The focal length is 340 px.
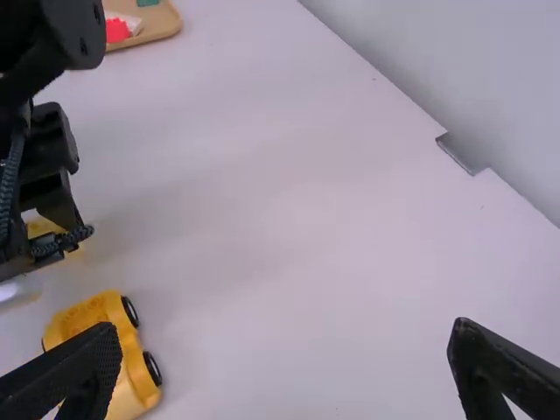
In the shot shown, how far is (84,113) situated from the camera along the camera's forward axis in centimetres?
39.3

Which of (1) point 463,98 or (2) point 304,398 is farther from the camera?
(1) point 463,98

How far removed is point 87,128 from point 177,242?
0.602 feet

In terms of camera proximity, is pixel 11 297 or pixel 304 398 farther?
pixel 304 398

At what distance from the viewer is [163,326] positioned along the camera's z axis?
0.279m

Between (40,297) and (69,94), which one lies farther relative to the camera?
(69,94)

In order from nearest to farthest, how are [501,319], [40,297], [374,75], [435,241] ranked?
[40,297], [501,319], [435,241], [374,75]

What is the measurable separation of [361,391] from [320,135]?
27.4 cm

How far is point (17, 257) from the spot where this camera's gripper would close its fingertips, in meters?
0.144

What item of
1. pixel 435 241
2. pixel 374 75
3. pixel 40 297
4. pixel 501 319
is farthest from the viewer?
pixel 374 75

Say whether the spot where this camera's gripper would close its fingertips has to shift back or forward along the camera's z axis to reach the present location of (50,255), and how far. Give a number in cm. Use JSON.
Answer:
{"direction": "forward", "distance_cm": 9.5}

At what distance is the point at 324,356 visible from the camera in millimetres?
279

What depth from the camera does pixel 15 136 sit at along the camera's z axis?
7.67 inches

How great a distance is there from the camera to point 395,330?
0.970ft

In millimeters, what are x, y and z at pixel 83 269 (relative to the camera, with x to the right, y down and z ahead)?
(-172, 49, 297)

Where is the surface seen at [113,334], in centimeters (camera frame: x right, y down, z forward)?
(-4.6, 3.3, 9.3)

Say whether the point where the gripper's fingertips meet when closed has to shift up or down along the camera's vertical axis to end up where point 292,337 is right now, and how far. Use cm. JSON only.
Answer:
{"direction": "down", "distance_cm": 6.7}

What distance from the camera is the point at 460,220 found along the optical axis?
1.199ft

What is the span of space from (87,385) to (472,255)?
35.5 cm

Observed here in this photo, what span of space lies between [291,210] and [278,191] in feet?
0.088

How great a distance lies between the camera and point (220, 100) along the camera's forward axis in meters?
0.426

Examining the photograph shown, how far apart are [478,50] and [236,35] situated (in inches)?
12.64

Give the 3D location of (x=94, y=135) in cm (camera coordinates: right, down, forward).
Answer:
(-20.6, -8.7, 37.7)

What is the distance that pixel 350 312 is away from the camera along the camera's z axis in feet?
0.985

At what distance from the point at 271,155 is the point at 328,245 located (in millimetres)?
123

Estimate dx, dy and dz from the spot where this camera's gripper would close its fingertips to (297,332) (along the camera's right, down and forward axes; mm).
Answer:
(13, 65, 192)

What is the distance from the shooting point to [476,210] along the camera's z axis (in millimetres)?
375
